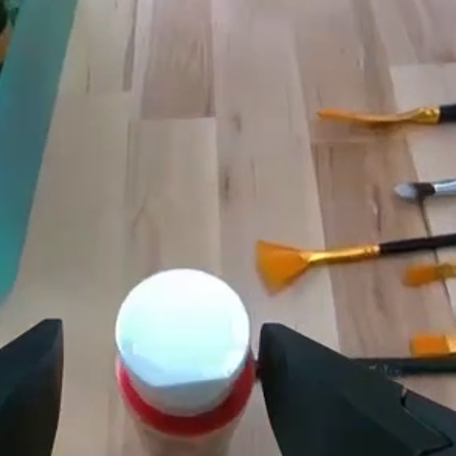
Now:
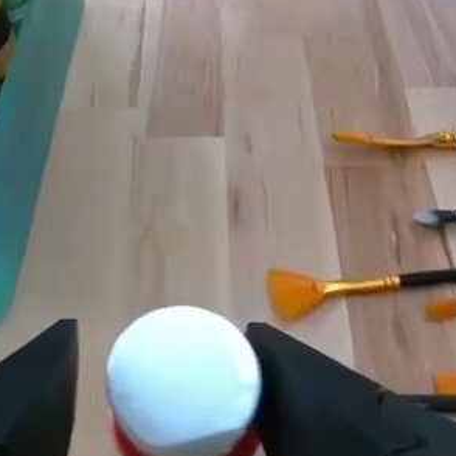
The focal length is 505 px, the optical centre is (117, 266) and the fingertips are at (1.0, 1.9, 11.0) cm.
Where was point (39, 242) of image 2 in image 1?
[40, 221]
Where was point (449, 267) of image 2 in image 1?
[426, 235]
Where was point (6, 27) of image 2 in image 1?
[3, 15]
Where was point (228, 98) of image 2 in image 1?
[218, 80]
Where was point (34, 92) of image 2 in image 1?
[32, 76]
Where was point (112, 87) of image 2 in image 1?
[107, 71]
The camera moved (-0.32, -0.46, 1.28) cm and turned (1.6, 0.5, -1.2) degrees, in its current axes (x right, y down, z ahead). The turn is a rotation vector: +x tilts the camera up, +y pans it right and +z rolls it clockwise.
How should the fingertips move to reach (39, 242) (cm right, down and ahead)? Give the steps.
Same point in image 1: (40, 221)
Lens distortion: small
Corrected for the turn = (40, 221) rotated by (-1.6, -0.5, 1.2) degrees = (36, 233)
Disparity in y = 233 − 242 = -9 px, too small to triangulate
Estimated depth ≈ 22.3 cm
Right of the camera = (x − centre x) × depth / focal length = (39 − 117) × 22.3 / 505 = -3.4 cm
Down from the camera = (y − centre y) × depth / focal length = (242 − 266) × 22.3 / 505 = -1.1 cm
Offset = (right, down, depth) − fingertips = (-3.4, -1.1, 22.3) − (1.0, 1.9, 11.0) = (-4.4, -3.0, 11.3) cm
Is that point where the fingertips would close? no
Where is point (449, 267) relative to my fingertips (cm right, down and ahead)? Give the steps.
Same point in image 1: (426, 235)
Lens distortion: small
Corrected for the turn = (426, 235) rotated by (-1.6, -0.5, 1.2) degrees = (420, 256)
Disparity in x = 420 − 449 = -29 px
Pixels from centre = 420 − 117 = 303 px
Depth = (focal length × move right − pixels from centre × move ahead) / disparity = (505 × (-0.32) − 303 × 1.28) / (-29) = (-161.6 − 387.84) / (-29) = -549.44 / (-29) = 18.9 cm
Right of the camera = (x − centre x) × depth / focal length = (449 − 117) × 18.9 / 505 = 12.4 cm
Down from the camera = (y − centre y) × depth / focal length = (267 − 266) × 18.9 / 505 = 0.0 cm
Offset = (right, down, depth) − fingertips = (12.4, 0.0, 18.9) − (1.0, 1.9, 11.0) = (11.4, -1.9, 7.9) cm
Is that point where the fingertips would close? no
